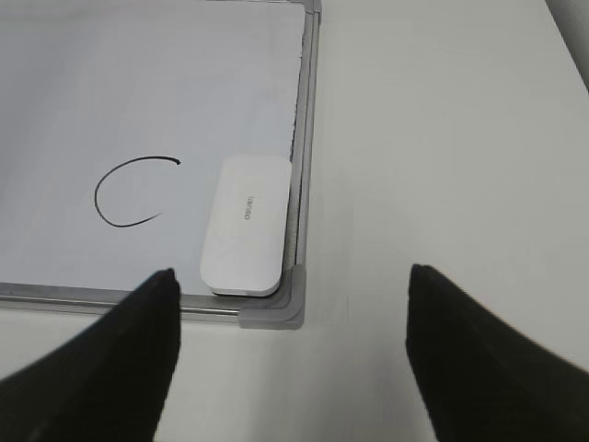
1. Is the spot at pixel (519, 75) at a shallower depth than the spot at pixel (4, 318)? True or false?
False.
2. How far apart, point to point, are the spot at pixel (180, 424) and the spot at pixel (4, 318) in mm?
The real-world distance between the spot at pixel (180, 424) and the spot at pixel (4, 318) is approximately 163 millimetres.
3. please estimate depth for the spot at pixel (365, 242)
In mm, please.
The z-distance from the camera to the spot at pixel (365, 242) is 380 millimetres.
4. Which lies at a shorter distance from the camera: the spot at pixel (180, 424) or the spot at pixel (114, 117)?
In the comparison between the spot at pixel (180, 424) and the spot at pixel (114, 117), the closer to the camera is the spot at pixel (180, 424).
